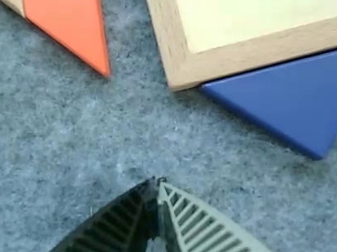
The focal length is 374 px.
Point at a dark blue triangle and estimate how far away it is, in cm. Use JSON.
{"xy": [299, 97], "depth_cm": 12.4}
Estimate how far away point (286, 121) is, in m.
0.123
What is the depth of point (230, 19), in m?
0.133
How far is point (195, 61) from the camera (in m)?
0.126
